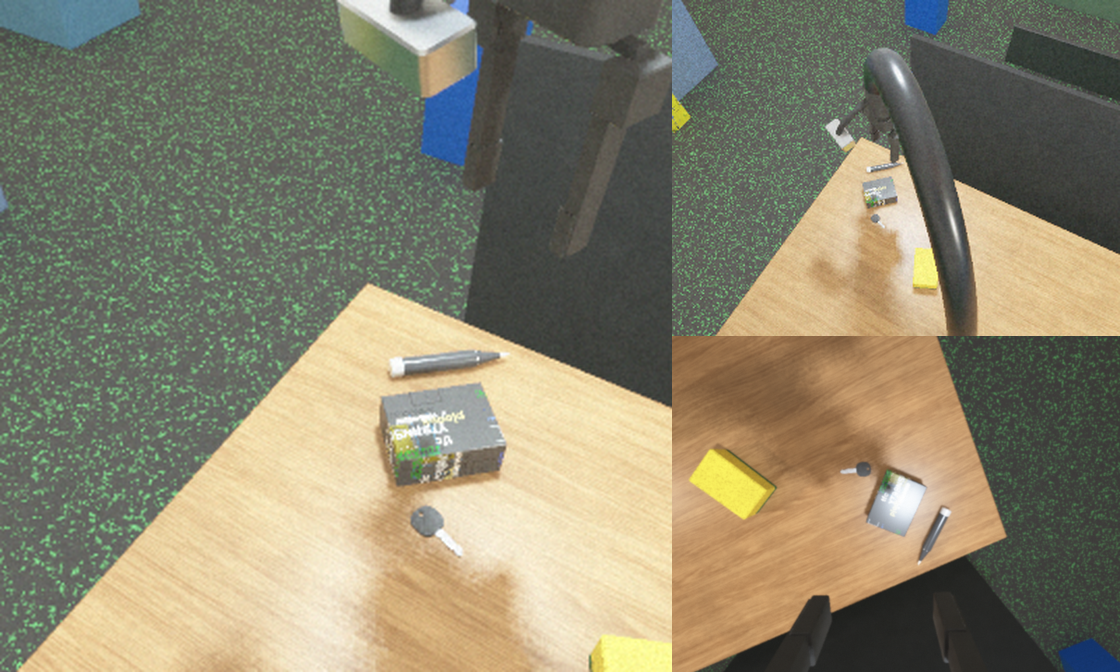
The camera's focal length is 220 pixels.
Find the real distance, not the image one, between point (901, 406) and the sponge @ (732, 482). Measure in centimetres. Leave out the unit.
=> 28.3
What's the camera depth reading for the box @ (896, 503) in centimetres? Leave out the unit.
=> 34.4
What's the depth of the key @ (860, 469) in this frame in centimetres? Leave out the unit.
=> 36.5
How far off is the sponge @ (732, 482) from whoever took this picture in centimetres? Leave out the unit.
=> 32.5
How much more depth does point (1101, 373) have than point (761, 451) in centimetres? Leave out the unit.
=> 73.6
The marker @ (934, 532) — depth in centimetres? Leave out the unit.
=> 38.1
Need depth of point (1091, 453) from the camera. Measure in centimetres. Leave out the unit.
=> 117.3
What's the range from the camera to point (998, 435) in centimetres? Leave out the unit.
=> 112.7
